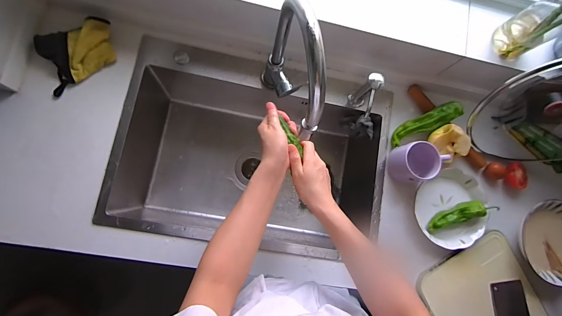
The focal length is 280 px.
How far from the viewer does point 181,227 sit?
2.038 ft

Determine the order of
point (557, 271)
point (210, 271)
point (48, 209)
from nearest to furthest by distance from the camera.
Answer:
point (210, 271) < point (48, 209) < point (557, 271)

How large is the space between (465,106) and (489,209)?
262mm

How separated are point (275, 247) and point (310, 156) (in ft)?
0.799

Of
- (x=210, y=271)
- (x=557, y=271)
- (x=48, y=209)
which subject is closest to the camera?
(x=210, y=271)

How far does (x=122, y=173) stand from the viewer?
0.648 m

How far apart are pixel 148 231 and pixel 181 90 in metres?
0.416

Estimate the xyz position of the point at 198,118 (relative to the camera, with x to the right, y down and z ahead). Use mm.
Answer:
(-247, -118, 849)

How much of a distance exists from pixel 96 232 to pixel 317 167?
1.582ft

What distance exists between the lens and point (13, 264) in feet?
3.328

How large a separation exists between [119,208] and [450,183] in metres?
0.813

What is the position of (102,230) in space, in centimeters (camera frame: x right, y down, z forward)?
(-37.8, 15.3, 59.9)

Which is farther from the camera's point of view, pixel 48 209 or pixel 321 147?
pixel 321 147

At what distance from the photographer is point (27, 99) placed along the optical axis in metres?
0.610

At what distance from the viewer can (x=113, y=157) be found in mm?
623

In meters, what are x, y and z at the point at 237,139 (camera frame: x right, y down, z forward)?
(-0.131, -0.057, 0.854)

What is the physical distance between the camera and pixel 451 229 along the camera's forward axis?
0.684 metres

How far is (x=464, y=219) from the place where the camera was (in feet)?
2.252

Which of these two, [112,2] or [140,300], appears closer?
[112,2]

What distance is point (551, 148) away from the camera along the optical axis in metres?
0.769

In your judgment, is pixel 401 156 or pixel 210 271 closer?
pixel 210 271

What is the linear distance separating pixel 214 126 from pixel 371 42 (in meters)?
0.493

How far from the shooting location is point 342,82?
720 millimetres
